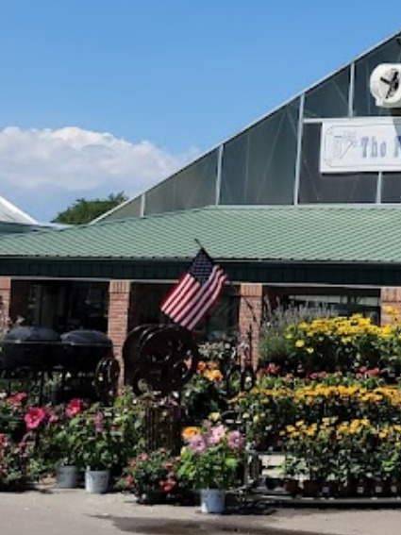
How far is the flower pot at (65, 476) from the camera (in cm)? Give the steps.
Edge pixels: (67, 465), (67, 488)
True span ≈ 27.6 cm
Span in pixels = 488 - 465 = 23 px
Focal length ≈ 1260 px
Distance from the camera = focal length × true span / span in pixels = 1260 × 27.6 / 23 = 1512.0 cm
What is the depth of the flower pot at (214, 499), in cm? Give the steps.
Edge pixels: (200, 501), (225, 501)
True span ≈ 26.5 cm
Span in pixels = 225 - 200 = 25 px
Distance from the camera = focal length × true span / span in pixels = 1260 × 26.5 / 25 = 1335.6 cm
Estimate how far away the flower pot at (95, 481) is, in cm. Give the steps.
Edge pixels: (84, 481), (109, 481)
True span ≈ 28.2 cm
Span in pixels = 109 - 84 = 25 px
Distance from the camera = focal length × true span / span in pixels = 1260 × 28.2 / 25 = 1421.3 cm
